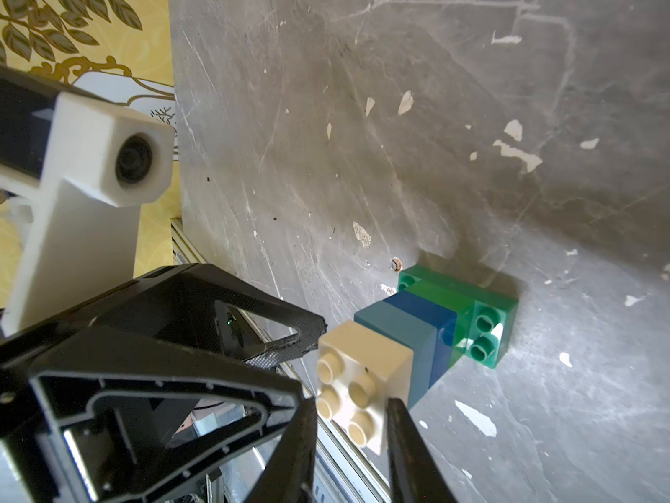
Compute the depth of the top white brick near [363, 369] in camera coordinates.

10.0 centimetres

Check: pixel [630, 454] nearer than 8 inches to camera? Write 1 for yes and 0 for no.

1

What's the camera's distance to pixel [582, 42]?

11.4 centimetres

